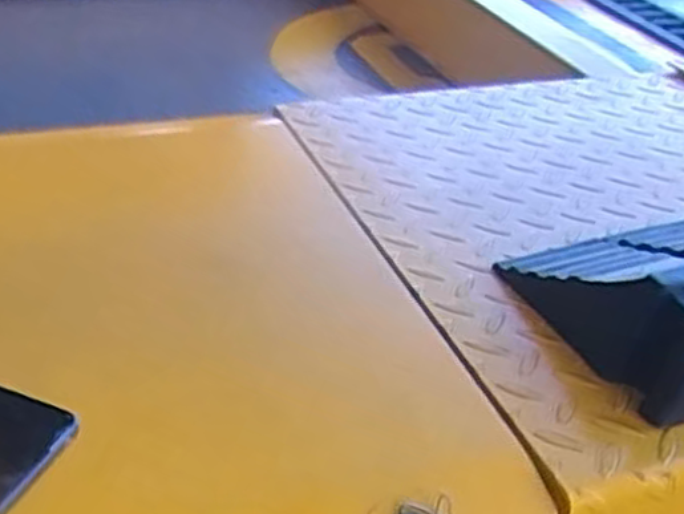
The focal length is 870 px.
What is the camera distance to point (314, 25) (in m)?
1.605

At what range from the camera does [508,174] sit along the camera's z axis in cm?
72.0

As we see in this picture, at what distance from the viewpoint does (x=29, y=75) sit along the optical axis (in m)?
1.376

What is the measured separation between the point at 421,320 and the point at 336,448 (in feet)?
0.428

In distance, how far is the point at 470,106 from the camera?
836 mm

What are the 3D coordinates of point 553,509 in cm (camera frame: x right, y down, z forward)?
(10.7, 12.8, 43.6)

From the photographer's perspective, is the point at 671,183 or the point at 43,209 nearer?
the point at 43,209

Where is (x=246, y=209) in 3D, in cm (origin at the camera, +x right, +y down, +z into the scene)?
(-7.2, -3.5, 64.9)

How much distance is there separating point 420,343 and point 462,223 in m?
0.152

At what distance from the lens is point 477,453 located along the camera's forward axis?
0.452 metres

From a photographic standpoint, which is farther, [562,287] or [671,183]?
[671,183]

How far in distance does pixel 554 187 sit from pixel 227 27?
3.066ft

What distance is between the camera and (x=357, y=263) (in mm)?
600

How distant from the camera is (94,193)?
0.651 meters

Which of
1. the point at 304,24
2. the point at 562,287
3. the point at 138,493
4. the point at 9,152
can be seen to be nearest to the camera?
the point at 138,493

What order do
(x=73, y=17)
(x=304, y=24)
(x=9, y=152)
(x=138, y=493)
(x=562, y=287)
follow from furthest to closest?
(x=304, y=24) → (x=73, y=17) → (x=9, y=152) → (x=562, y=287) → (x=138, y=493)

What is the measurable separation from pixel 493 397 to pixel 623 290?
9.8 centimetres

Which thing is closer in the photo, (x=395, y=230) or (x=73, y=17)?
(x=395, y=230)

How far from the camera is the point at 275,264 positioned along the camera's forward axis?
59.0cm

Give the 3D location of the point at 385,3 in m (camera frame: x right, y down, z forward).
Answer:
(0.078, -0.457, 1.596)

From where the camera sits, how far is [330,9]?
162.2cm

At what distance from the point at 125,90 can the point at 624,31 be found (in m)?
0.954

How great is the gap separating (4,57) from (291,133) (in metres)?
0.862
